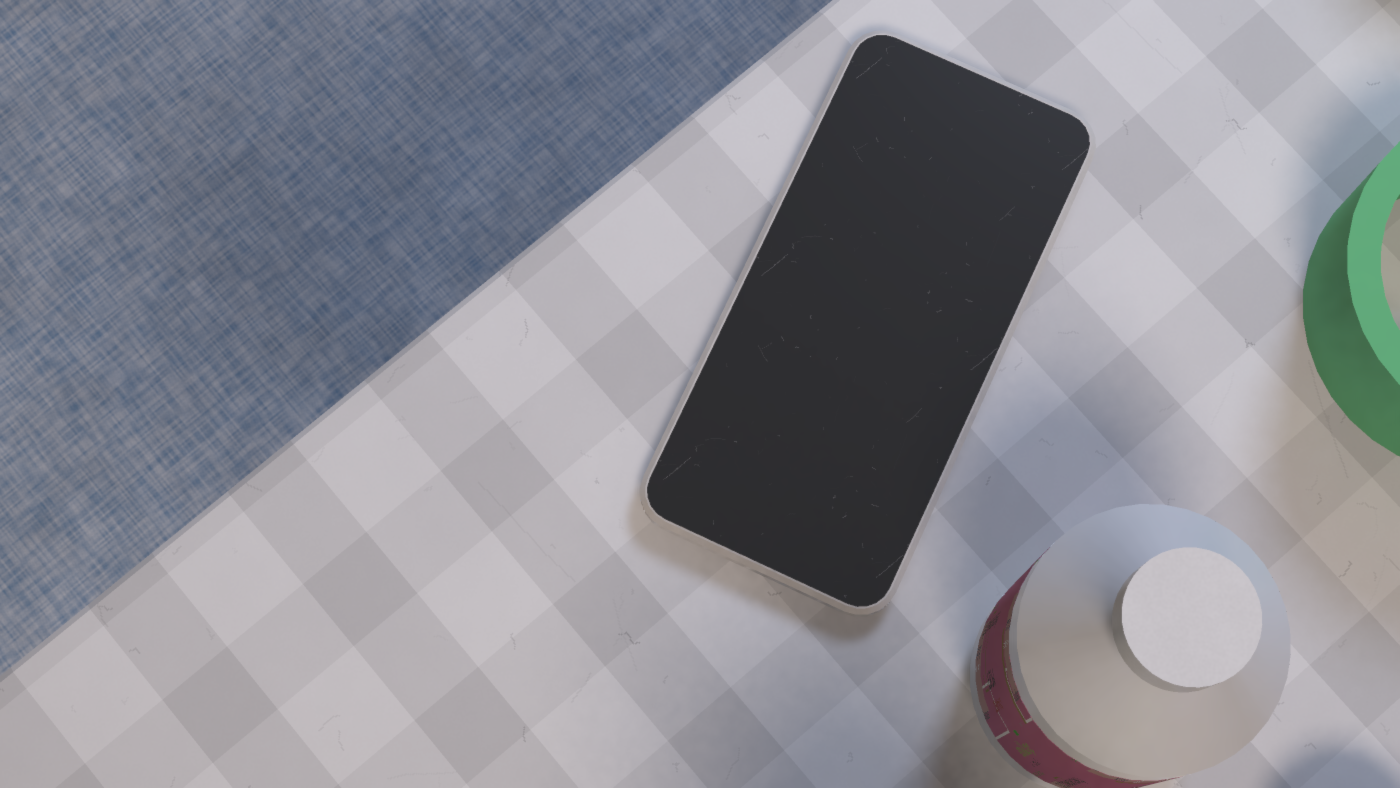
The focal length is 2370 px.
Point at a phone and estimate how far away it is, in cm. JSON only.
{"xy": [868, 323], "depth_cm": 66.1}
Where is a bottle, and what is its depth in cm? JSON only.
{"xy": [1132, 652], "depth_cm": 50.4}
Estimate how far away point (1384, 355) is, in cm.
61.8
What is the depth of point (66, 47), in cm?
156.1
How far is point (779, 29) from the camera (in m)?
1.561
